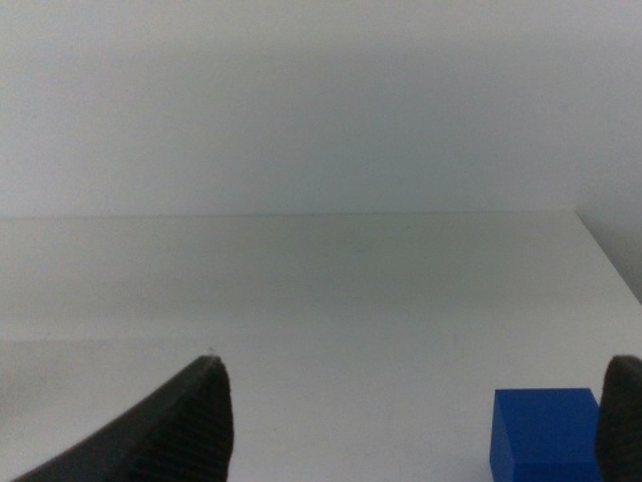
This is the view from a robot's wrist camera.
Question: What is the Euclidean distance from the gripper fingertips to the blue cube located at (545, 431)? Tell me briefly.
Answer: 186 millimeters.

